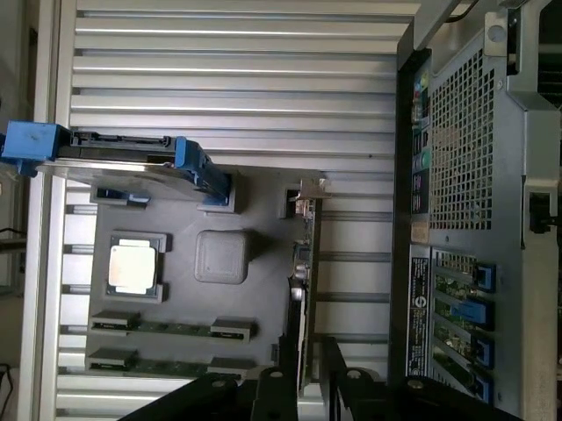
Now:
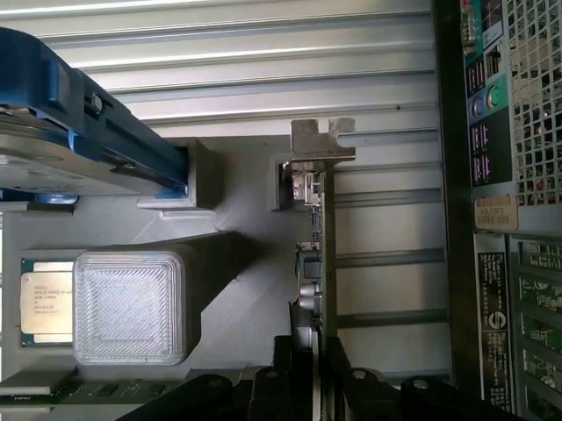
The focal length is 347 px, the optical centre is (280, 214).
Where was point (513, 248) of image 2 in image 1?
[433, 256]
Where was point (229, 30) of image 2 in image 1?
[261, 93]
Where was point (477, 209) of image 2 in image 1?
[412, 228]
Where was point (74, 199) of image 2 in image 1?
[147, 199]
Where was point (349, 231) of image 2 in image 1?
[330, 236]
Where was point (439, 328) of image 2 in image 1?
[383, 305]
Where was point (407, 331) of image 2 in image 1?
[364, 307]
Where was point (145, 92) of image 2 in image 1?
[200, 130]
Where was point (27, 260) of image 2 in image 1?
[115, 237]
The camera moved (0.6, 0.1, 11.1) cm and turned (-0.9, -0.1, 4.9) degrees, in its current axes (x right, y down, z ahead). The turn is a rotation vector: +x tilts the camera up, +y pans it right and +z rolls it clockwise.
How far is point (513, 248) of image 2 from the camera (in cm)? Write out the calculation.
Same point in image 1: (433, 256)
Lens distortion: small
Without the rotation = (433, 256) rotated by (0.9, 0.1, -4.9) degrees = (436, 237)
Disparity in x = 436 - 513 = -77 px
Pixels from centre = 436 - 280 = 156 px
Depth = (focal length × move right - pixels from centre × move ahead) / disparity = (347 × 0.6 - 156 × 11.1) / (-77) = (208.2 - 1731.6) / (-77) = -1523.4 / (-77) = 19.8 cm
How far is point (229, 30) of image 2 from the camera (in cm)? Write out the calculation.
Same point in image 1: (261, 93)
Lens distortion: small
Without the rotation = (261, 93) rotated by (0.9, 0.1, -4.9) degrees = (251, 89)
Disparity in y = 89 - 30 = 59 px
Pixels from centre = 89 - 214 = -125 px
Depth = (focal length × move down - pixels from centre × move ahead) / disparity = (347 × 0.1 - (-125) × 11.1) / 59 = (34.7 - (-1387.5)) / 59 = 1422.2 / 59 = 24.1 cm
